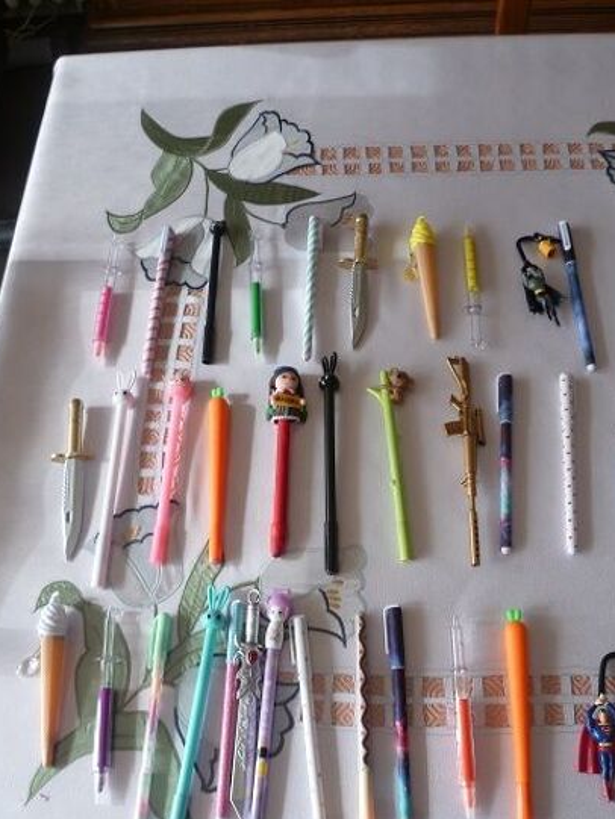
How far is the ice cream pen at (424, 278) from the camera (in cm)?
71.6
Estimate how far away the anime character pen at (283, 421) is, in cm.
60.1
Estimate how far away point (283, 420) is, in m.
0.591
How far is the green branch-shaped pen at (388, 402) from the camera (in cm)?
65.1
